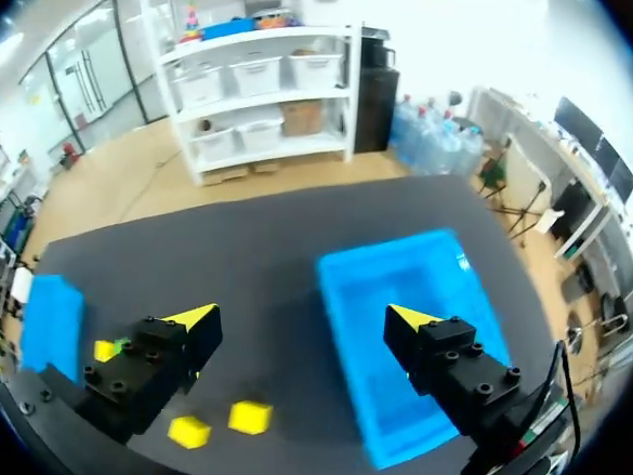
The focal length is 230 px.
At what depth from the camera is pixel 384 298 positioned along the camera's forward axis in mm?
278

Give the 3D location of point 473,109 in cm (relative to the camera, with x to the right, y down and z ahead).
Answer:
(166.5, -132.0, 170.3)

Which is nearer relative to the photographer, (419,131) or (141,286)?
(141,286)

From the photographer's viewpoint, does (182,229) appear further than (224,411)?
Yes

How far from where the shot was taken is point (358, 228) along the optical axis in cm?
34.9

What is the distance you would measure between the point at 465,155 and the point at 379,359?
144.5cm

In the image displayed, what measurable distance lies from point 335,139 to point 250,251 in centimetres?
137.9

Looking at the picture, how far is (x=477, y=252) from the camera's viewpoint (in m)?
0.317

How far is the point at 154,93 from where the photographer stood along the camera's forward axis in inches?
76.27

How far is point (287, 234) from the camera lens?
0.342 m

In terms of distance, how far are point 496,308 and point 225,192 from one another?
59.20 inches

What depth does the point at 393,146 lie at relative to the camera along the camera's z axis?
1629mm

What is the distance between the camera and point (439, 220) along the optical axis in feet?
1.177

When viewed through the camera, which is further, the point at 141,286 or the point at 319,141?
the point at 319,141

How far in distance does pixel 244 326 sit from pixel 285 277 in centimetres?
8.5

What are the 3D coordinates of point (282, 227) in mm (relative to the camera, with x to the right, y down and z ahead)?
(-51, -15, 350)

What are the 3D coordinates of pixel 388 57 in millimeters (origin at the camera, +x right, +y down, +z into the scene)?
(490, -1184, 1113)

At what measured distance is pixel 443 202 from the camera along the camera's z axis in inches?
15.12

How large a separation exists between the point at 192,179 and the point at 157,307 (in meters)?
1.501

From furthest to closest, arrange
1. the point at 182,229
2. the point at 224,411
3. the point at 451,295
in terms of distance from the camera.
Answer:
the point at 182,229 > the point at 451,295 > the point at 224,411

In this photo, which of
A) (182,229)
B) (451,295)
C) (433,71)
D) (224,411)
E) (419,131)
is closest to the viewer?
(224,411)

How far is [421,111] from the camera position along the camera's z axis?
4.404 feet

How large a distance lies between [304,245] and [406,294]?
0.159m
